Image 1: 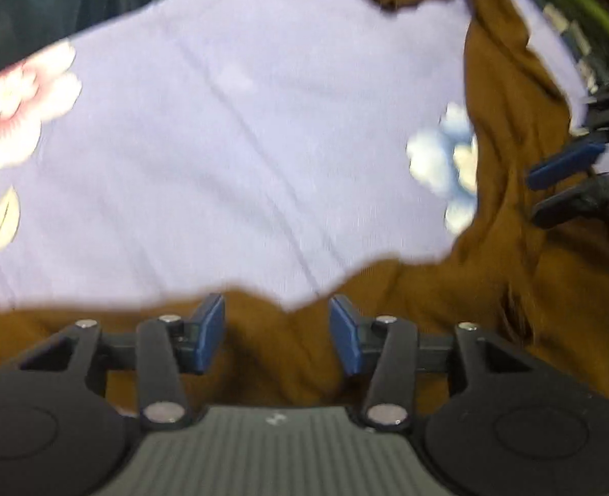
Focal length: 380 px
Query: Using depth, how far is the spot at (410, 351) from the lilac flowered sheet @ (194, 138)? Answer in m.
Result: 0.230
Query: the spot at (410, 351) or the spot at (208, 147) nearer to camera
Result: spot at (410, 351)
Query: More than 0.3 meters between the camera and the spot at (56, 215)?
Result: nope
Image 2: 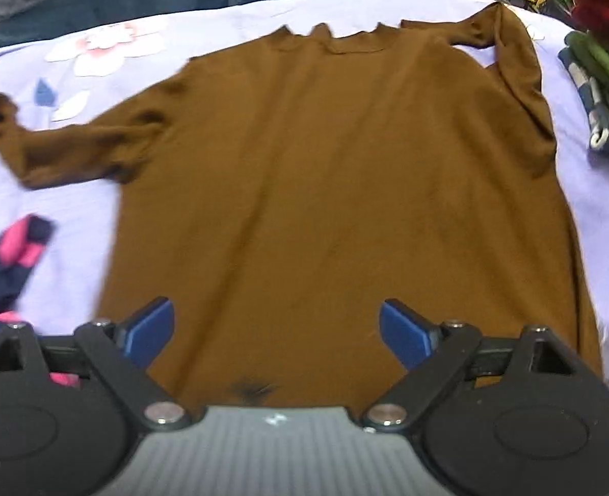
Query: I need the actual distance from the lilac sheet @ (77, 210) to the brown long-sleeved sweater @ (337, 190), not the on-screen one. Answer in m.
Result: 0.216
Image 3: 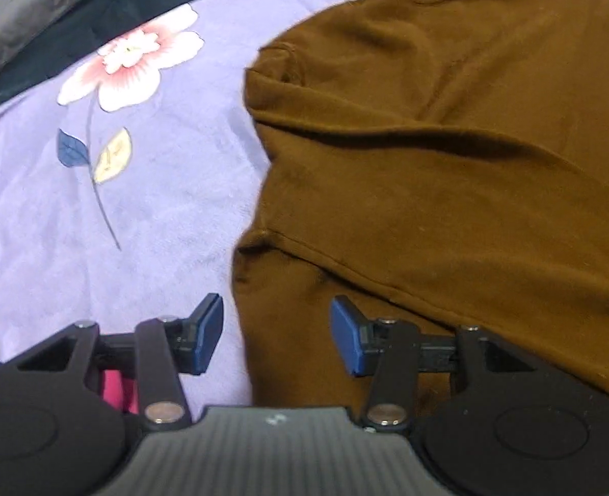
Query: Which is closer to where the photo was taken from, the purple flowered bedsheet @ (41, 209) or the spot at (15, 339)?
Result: spot at (15, 339)
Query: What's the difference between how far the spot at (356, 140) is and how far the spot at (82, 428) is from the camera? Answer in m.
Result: 0.171
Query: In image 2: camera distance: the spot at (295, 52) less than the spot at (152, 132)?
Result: nope
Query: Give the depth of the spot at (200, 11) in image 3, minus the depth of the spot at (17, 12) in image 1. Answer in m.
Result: -0.095
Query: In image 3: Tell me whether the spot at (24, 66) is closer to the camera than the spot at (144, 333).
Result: nope
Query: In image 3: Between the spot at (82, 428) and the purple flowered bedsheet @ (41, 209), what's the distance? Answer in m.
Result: 0.266
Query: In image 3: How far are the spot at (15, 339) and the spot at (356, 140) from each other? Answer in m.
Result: 0.270
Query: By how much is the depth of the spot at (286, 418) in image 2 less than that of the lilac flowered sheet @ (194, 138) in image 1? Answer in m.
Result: 0.197
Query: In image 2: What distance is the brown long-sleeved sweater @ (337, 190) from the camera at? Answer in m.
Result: 0.296
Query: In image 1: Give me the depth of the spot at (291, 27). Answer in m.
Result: 0.314
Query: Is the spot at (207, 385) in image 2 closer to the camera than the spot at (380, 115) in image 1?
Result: yep
